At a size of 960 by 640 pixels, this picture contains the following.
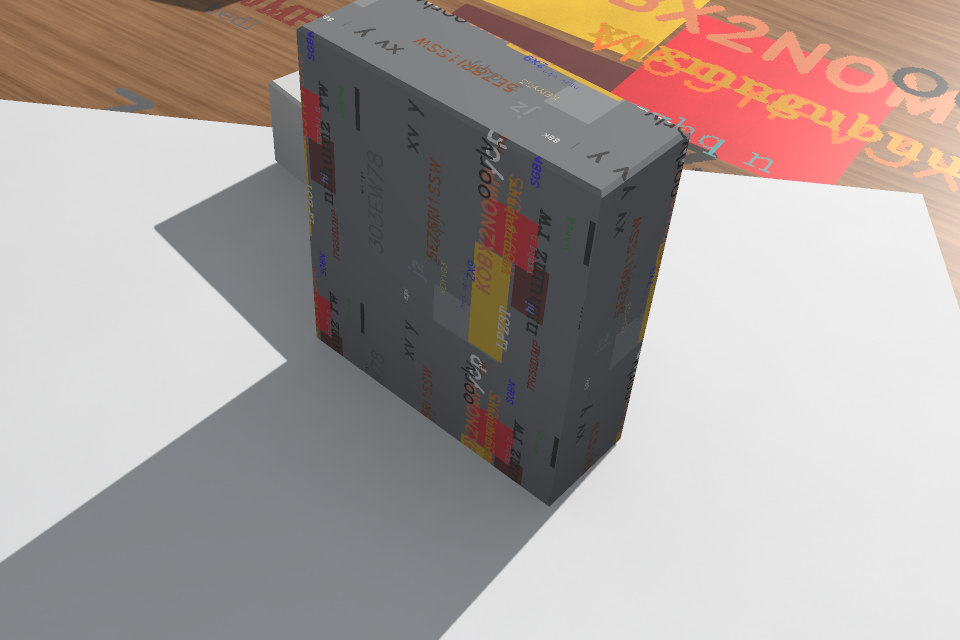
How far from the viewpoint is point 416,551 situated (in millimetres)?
222

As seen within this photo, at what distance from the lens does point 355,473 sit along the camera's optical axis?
9.25 inches

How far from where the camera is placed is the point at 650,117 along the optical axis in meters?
0.19

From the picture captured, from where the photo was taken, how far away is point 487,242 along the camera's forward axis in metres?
0.20

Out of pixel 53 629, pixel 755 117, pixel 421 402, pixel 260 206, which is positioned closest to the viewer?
pixel 53 629

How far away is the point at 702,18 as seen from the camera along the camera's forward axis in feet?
1.28

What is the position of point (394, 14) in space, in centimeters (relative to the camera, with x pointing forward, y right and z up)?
(21.0, -1.6, 5.9)

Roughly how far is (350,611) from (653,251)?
0.296 ft

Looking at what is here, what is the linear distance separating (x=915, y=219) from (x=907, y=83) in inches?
3.11

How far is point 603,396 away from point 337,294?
65mm

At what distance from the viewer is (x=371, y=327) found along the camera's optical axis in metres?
0.24

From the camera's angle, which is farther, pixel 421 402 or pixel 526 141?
pixel 421 402

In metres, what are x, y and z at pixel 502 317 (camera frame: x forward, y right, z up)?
(0.207, 0.004, 0.000)

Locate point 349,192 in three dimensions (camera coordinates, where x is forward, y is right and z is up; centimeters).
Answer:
(22.1, -2.6, 2.6)

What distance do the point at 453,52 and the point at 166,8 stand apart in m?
0.21

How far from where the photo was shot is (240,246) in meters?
0.29

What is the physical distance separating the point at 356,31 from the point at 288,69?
15.5cm

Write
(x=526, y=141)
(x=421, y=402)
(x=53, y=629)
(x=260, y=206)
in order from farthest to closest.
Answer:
(x=260, y=206)
(x=421, y=402)
(x=53, y=629)
(x=526, y=141)

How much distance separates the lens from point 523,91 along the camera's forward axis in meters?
0.19

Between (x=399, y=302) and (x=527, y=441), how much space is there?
3.9cm

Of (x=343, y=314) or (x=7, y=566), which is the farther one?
(x=343, y=314)

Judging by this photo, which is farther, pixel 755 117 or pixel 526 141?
pixel 755 117

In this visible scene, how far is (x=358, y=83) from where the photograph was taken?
0.20 metres
